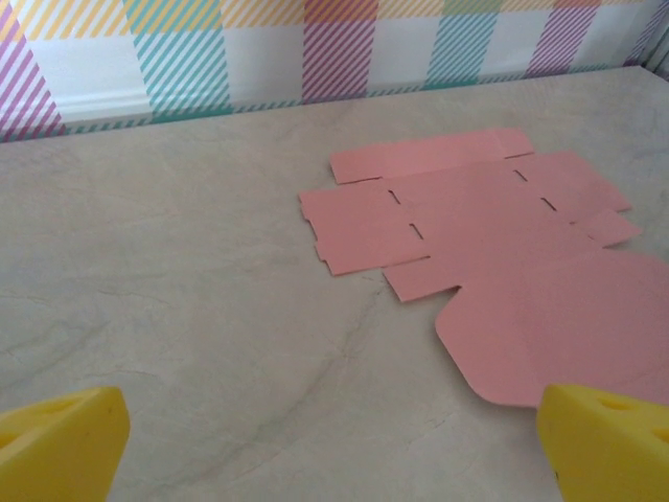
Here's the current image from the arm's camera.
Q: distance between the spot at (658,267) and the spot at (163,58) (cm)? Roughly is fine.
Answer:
Best guess: 51 cm.
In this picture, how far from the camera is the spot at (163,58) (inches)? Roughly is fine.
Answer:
Estimated at 16 in.
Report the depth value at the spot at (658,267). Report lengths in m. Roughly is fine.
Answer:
0.35 m or so.
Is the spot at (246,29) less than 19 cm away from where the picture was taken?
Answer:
no
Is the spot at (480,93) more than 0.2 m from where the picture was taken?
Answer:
yes
